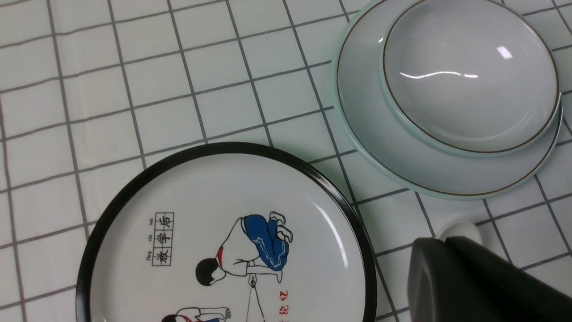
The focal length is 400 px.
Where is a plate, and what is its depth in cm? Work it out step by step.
Position in the image: (229, 242)
Edge pixels: (92, 232), (364, 232)
Apparent size = 364 − 92 = 272 px
True size ≈ 17.8 cm
Distance from the camera = focal length × true size ÷ apparent size = 400 × 17.8 ÷ 272 = 26.2 cm
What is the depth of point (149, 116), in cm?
30.9
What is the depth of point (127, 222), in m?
0.272
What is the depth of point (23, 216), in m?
0.281
